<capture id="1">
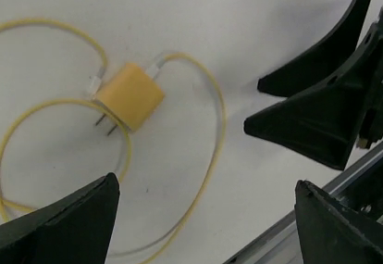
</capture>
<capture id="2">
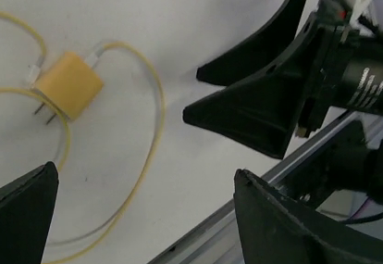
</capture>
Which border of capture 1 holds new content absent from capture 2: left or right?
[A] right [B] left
[B]
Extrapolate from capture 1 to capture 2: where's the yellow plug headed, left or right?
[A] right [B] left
[B]
